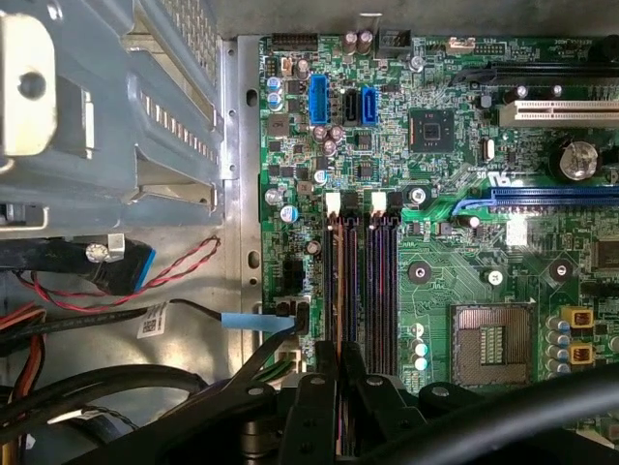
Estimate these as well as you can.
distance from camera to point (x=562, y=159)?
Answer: Point (x=562, y=159) sits about 0.191 m away.
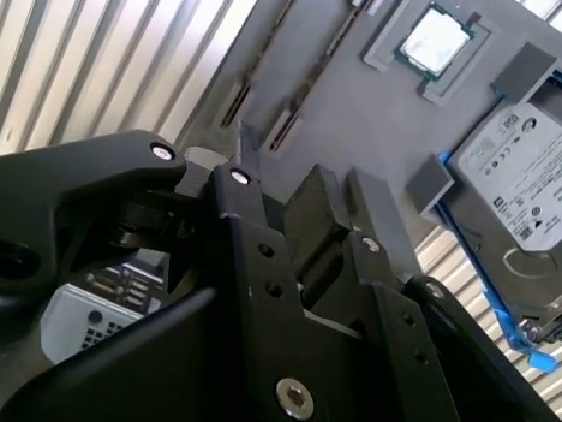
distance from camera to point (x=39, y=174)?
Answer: Point (x=39, y=174) sits about 0.078 m away.
